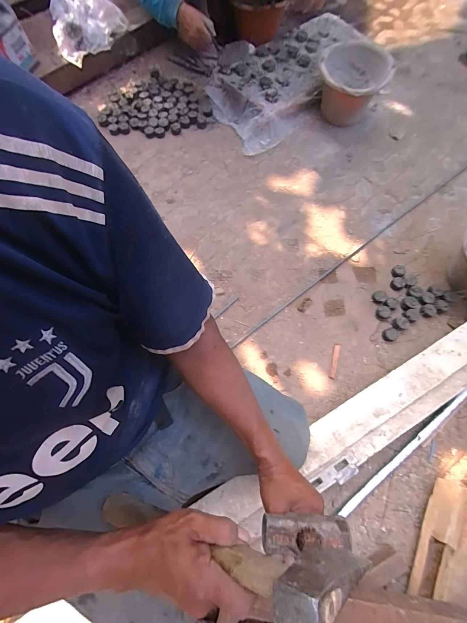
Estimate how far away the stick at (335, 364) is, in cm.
77.0
